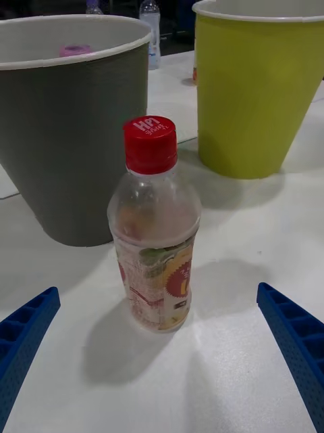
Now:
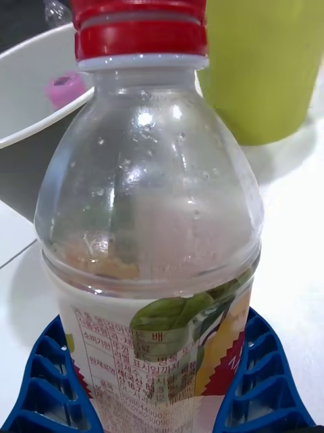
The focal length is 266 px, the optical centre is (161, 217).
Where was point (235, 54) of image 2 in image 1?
[234, 93]
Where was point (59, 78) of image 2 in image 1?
[72, 46]
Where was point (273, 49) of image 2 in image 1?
[264, 99]
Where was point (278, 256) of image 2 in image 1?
[222, 277]
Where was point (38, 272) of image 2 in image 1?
out of view
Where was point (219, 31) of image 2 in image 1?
[224, 69]
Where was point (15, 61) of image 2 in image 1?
[42, 29]
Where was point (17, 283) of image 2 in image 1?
out of view
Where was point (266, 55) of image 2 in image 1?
[259, 101]
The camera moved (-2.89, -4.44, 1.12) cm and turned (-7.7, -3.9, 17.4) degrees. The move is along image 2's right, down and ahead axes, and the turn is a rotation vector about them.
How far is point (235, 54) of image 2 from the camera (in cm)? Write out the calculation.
Match in image 1: (234, 93)
Lens distortion: small
Corrected for the turn = (234, 93) rotated by (7.7, 3.9, -17.4) degrees = (210, 23)
Parallax in y = 23 - 54 = -31 px
Pixels from centre = 23 - 217 = -194 px
Depth = (focal length * move down - pixels from centre * move ahead) / parallax = (266 * (-4.44) - (-194) * 1.12) / (-31) = (-1181.04 - (-217.28)) / (-31) = -963.76 / (-31) = 31.1 cm
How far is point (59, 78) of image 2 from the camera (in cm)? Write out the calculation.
Match in image 1: (72, 46)
Lens distortion: small
Corrected for the turn = (72, 46) rotated by (7.7, 3.9, -17.4) degrees = (29, 33)
Parallax in y = 33 - 78 = -45 px
Pixels from centre = 33 - 217 = -184 px
Depth = (focal length * move down - pixels from centre * move ahead) / parallax = (266 * (-4.44) - (-184) * 1.12) / (-45) = (-1181.04 - (-206.08)) / (-45) = -974.96 / (-45) = 21.7 cm
